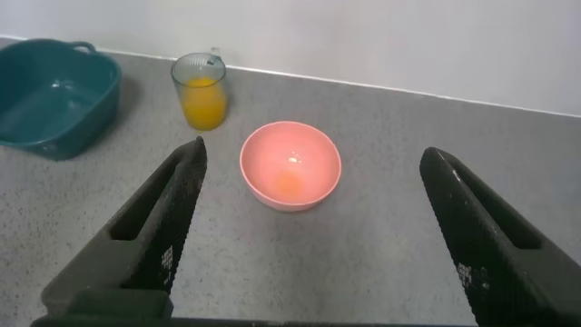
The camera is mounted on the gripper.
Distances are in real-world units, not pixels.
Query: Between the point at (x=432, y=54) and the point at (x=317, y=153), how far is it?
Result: They're about 0.337 m apart.
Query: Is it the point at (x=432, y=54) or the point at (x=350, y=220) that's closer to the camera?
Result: Looks like the point at (x=350, y=220).
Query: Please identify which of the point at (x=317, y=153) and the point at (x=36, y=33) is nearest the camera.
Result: The point at (x=317, y=153).
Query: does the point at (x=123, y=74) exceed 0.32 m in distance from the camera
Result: yes
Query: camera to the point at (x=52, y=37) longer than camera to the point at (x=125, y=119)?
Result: yes
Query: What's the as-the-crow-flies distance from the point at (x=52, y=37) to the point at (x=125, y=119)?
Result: Looks like 0.294 m.
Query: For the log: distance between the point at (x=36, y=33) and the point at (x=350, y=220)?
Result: ~0.743 m
